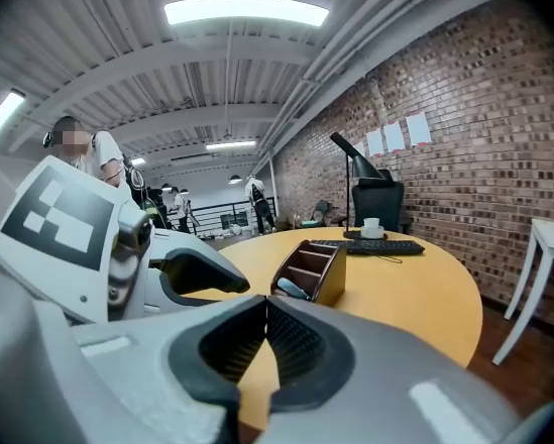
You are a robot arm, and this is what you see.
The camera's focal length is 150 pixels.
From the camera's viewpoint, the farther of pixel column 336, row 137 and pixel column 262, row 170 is pixel column 262, row 170.
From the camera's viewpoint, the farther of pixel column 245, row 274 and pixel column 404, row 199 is pixel column 404, row 199.
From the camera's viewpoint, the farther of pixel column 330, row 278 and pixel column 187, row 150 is pixel column 187, row 150.
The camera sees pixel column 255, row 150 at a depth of 4.76 metres.
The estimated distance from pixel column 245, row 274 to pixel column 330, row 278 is 0.31 metres.
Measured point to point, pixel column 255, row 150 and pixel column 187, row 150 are 2.18 metres apart.
